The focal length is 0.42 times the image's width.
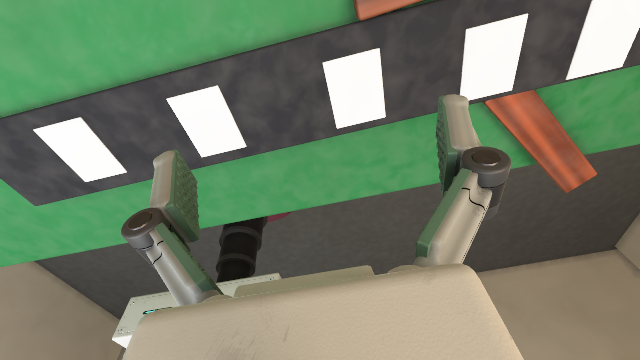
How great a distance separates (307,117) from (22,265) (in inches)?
90.11

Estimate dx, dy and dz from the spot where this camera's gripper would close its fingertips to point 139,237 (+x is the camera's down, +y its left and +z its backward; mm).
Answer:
(43, 61, 51)

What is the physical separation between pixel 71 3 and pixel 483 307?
0.56m

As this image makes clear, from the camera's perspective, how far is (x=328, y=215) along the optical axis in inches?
67.93

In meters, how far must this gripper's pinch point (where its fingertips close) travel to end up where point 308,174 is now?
0.45

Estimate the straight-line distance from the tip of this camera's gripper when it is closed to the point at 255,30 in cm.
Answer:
34.6

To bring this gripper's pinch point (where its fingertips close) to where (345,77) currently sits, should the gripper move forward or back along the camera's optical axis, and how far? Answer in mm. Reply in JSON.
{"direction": "forward", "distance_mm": 300}

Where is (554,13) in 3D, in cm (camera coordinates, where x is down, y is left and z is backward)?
(-24.7, -34.8, -42.1)

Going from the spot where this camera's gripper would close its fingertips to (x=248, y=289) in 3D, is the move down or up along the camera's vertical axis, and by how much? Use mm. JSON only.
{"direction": "down", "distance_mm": 48}

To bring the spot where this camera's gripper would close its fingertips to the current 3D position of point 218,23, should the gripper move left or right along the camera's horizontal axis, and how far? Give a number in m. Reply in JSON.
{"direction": "left", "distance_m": 0.142}

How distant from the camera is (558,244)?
6.830ft

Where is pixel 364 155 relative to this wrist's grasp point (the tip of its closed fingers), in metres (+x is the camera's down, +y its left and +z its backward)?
(-0.029, -0.098, -0.423)

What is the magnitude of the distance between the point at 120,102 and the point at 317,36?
1.100 ft

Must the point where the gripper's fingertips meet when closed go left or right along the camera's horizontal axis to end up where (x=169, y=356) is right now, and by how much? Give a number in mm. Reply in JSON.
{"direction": "left", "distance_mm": 23}

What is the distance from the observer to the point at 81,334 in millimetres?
2017

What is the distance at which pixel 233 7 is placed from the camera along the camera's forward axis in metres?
0.40

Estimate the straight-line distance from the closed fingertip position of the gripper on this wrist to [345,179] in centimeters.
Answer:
46.5

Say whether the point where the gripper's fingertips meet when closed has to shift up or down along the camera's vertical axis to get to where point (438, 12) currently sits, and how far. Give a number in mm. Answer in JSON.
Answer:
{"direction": "up", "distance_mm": 221}

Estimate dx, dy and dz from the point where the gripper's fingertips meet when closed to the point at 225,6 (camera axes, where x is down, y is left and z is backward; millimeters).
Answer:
(-225, 127, -244)

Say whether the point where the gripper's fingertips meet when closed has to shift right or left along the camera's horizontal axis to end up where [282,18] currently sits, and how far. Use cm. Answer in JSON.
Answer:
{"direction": "left", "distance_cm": 4.9}
